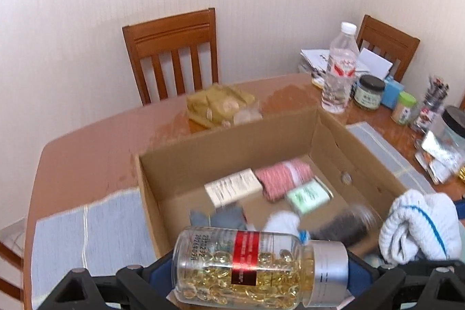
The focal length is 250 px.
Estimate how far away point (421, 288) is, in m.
0.080
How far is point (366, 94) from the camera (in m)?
0.531
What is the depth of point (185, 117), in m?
0.494
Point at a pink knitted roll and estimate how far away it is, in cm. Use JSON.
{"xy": [282, 177], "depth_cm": 34.9}
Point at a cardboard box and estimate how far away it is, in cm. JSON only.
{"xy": [174, 174], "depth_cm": 32.2}
